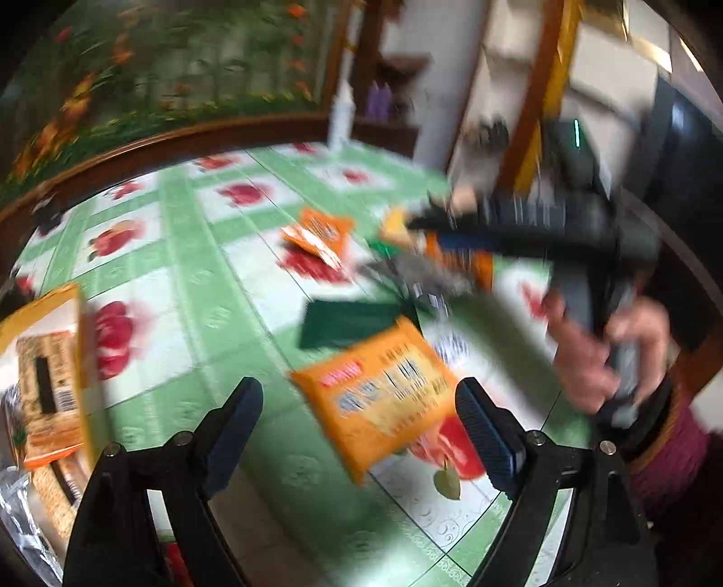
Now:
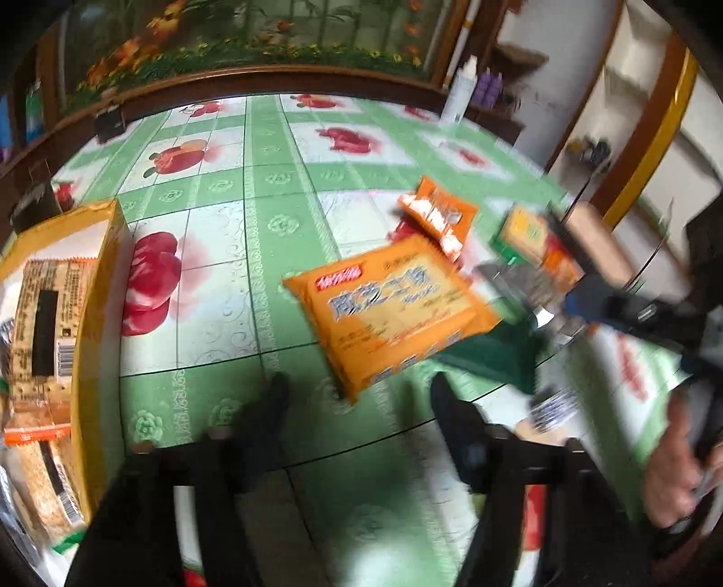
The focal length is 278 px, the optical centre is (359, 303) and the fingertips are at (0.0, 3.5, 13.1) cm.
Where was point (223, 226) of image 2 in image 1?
[157, 288]
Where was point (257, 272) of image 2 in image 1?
[188, 315]
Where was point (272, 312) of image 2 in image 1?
[204, 341]
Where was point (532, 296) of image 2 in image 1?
[407, 275]
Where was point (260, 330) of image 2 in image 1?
[197, 354]
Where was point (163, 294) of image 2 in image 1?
[125, 344]
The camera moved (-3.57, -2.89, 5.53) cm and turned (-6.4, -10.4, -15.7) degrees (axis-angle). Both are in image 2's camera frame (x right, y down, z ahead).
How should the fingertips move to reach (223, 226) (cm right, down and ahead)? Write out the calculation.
Match in image 1: (157, 288)
Lens distortion: too large to triangulate
Depth ≈ 18.2 cm
Right of the camera ≈ -10.0 cm
Down from the camera ≈ -5.7 cm
From the fingertips = (right, down, depth) - fingertips = (-10.0, -5.7, 18.2) - (0.0, 3.5, 13.1) = (-10.0, -9.2, 5.1) cm
Between the fingers? no
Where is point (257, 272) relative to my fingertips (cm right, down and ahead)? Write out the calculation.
Match in image 1: (188, 315)
Lens distortion: too large to triangulate
Depth ≈ 16.4 cm
Right of the camera ≈ -6.3 cm
Down from the camera ≈ -1.9 cm
From the fingertips = (right, down, depth) - fingertips = (-6.3, -1.9, 16.4) - (0.0, 3.5, 13.1) = (-6.3, -5.4, 3.3) cm
Between the fingers? no
